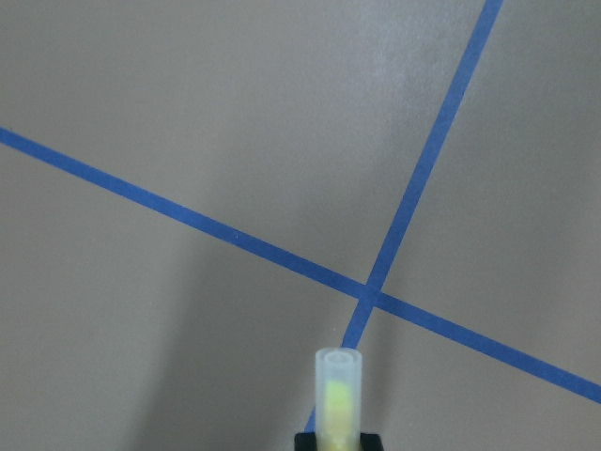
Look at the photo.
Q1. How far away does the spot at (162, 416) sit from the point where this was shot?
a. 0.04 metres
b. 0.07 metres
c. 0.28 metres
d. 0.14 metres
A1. c. 0.28 metres

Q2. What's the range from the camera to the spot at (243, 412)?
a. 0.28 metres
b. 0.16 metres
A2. a. 0.28 metres

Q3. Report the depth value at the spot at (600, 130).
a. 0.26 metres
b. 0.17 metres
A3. a. 0.26 metres

